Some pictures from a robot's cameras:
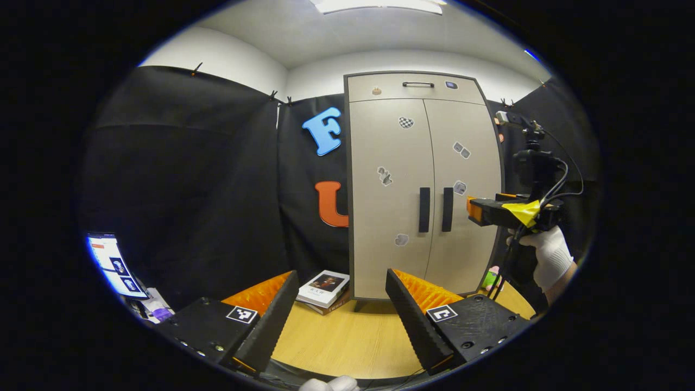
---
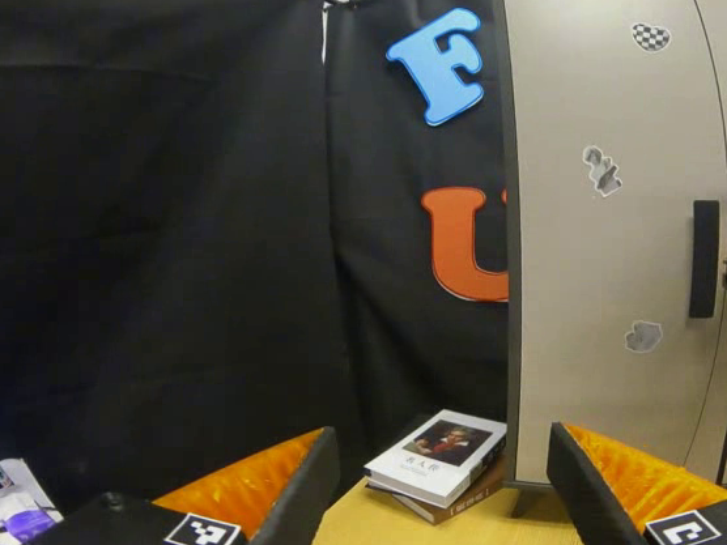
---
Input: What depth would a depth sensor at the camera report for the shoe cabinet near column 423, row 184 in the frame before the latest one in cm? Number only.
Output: 46.9
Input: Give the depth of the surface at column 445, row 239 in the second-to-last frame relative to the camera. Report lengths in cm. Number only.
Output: 46.6
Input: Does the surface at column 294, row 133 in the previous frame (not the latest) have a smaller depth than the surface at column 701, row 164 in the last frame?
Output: No.
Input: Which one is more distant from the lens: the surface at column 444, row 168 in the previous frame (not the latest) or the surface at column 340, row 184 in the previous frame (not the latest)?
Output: surface at column 340, row 184 in the previous frame (not the latest)
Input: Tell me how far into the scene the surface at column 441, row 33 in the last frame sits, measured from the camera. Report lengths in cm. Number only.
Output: 89.4
